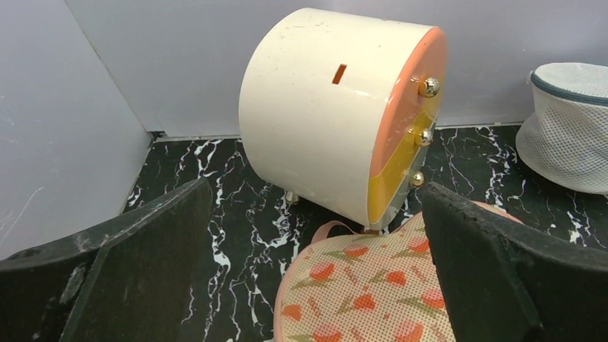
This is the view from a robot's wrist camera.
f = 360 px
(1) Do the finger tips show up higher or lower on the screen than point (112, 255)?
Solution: Higher.
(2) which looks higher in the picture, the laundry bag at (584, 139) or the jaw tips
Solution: The laundry bag at (584, 139).
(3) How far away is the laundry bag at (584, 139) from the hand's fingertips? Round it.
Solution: 17 inches.
